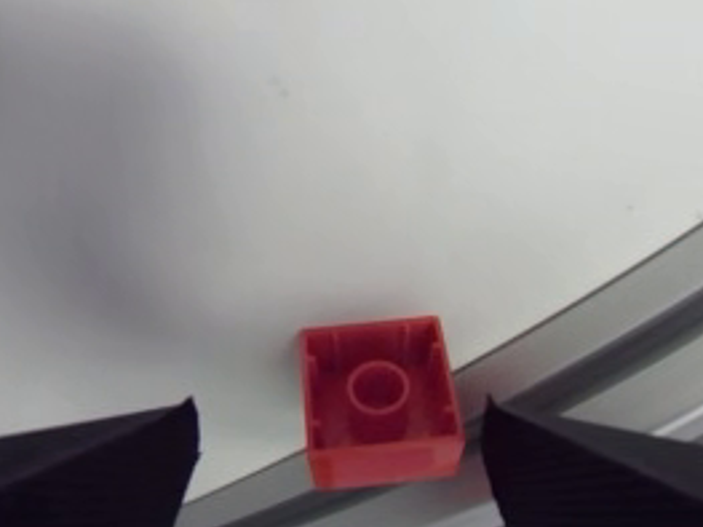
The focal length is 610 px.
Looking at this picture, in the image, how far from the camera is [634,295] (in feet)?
0.419

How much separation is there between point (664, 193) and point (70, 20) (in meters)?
0.116

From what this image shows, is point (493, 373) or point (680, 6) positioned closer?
point (680, 6)

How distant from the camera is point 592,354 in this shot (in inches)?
5.09

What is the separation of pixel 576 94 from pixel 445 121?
0.077 ft

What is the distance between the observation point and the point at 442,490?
13.9cm

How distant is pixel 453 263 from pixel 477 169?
0.97 inches

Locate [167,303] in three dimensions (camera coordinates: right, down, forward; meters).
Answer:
(-0.040, 0.009, 0.126)

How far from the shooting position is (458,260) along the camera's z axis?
0.125 m

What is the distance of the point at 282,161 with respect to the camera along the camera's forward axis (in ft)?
0.334

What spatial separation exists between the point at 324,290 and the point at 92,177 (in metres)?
0.053

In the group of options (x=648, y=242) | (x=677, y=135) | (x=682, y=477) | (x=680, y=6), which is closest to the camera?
(x=682, y=477)

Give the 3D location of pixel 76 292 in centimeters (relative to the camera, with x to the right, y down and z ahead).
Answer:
(-5.9, 0.6, 12.1)

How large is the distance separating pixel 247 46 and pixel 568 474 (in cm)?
7.6

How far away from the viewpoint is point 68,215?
0.345ft

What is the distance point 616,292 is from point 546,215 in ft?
0.104

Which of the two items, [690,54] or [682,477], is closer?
[682,477]

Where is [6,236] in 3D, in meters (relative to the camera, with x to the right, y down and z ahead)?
(-0.069, -0.005, 0.107)

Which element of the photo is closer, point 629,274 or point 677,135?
point 677,135

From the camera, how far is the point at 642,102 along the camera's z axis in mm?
98

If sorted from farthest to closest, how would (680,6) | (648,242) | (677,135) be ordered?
1. (648,242)
2. (677,135)
3. (680,6)

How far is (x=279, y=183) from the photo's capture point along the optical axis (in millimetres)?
105

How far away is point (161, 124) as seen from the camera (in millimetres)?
93
